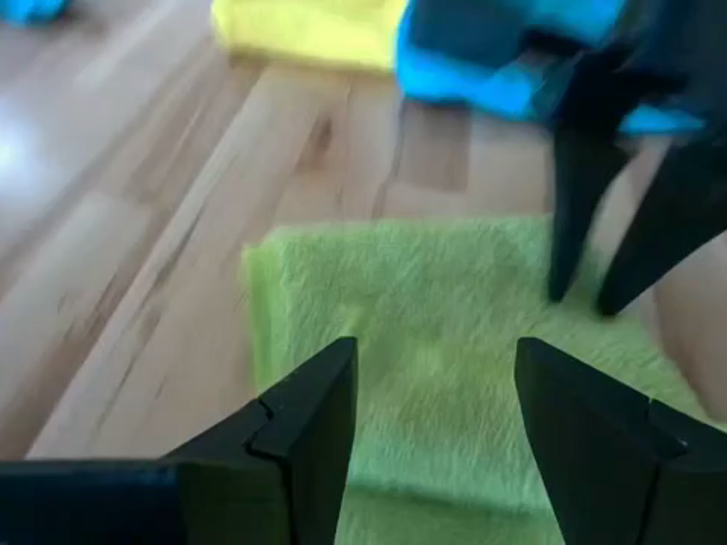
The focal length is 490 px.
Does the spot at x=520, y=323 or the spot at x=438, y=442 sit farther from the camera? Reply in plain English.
Looking at the spot at x=520, y=323 and the spot at x=438, y=442, the one further back is the spot at x=520, y=323.
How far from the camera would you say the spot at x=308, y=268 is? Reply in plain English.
The camera is separated from the spot at x=308, y=268 by 20.2 centimeters.
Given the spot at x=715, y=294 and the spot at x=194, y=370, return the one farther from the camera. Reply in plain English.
Checking the spot at x=715, y=294 against the spot at x=194, y=370, the farther from the camera turns out to be the spot at x=715, y=294.
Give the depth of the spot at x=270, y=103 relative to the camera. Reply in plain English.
Looking through the camera, the spot at x=270, y=103 is about 28.7 centimeters away.
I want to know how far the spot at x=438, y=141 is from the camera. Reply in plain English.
Looking through the camera, the spot at x=438, y=141 is about 27.1 centimeters away.
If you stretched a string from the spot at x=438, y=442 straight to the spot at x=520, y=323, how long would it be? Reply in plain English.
A straight line from the spot at x=438, y=442 to the spot at x=520, y=323 would be 6.2 centimeters long.
